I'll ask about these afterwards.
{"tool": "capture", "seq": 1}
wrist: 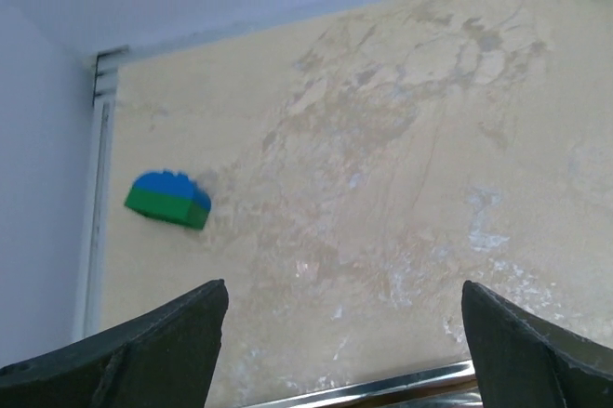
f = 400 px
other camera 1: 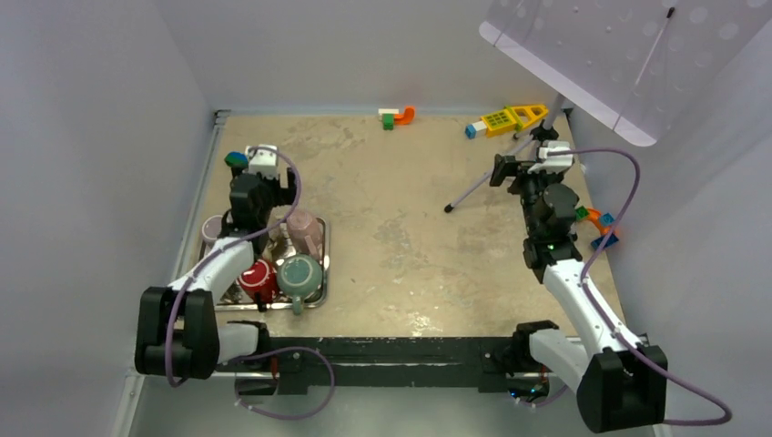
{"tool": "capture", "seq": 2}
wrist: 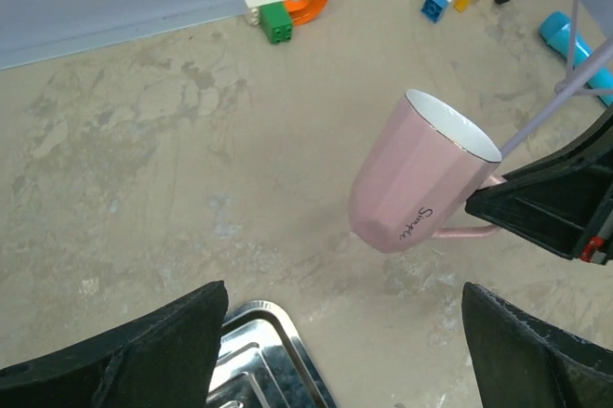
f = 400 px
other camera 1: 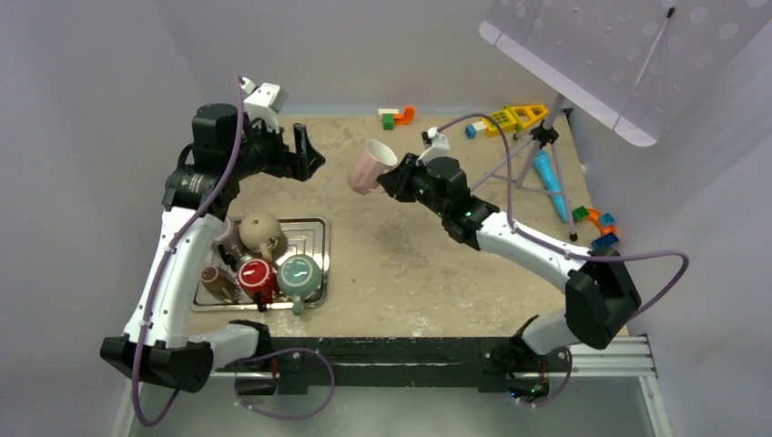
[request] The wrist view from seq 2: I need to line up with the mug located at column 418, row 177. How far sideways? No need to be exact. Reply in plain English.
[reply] 4 cm to the right.
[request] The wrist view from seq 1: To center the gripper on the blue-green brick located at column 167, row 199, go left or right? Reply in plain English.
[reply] Left, no doubt.
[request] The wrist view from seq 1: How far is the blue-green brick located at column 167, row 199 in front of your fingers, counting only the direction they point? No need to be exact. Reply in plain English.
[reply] 17 cm.
